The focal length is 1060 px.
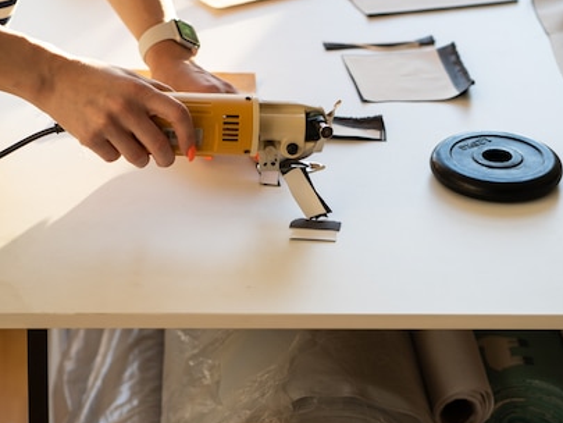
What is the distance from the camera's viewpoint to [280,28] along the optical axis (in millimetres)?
1658

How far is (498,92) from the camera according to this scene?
1490 millimetres

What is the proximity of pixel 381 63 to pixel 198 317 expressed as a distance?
2.06ft

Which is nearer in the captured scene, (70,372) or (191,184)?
(191,184)

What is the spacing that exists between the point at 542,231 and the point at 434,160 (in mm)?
166

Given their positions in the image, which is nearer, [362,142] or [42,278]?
[42,278]

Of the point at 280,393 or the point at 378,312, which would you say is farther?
the point at 280,393

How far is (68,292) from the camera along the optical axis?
1.10 metres

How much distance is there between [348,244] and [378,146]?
22 cm

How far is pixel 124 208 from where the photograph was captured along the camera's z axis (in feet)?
4.06

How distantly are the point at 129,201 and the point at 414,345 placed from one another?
1.65 ft

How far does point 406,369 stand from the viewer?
145 centimetres

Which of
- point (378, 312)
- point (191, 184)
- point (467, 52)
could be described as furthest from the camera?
point (467, 52)

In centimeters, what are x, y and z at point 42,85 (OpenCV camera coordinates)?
(-26, -14, 117)

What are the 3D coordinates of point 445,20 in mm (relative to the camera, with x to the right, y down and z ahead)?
(260, -303, 1694)

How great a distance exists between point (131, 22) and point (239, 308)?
54cm

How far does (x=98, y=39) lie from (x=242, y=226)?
509 mm

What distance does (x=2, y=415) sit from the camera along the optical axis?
230cm

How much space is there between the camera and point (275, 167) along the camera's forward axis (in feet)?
4.01

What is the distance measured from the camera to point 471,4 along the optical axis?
1.74 meters

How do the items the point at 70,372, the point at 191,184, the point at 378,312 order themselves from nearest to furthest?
1. the point at 378,312
2. the point at 191,184
3. the point at 70,372

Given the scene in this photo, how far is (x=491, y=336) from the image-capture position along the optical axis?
1.54 metres

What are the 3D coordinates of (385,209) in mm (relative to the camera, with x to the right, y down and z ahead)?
(123, -2, 1248)
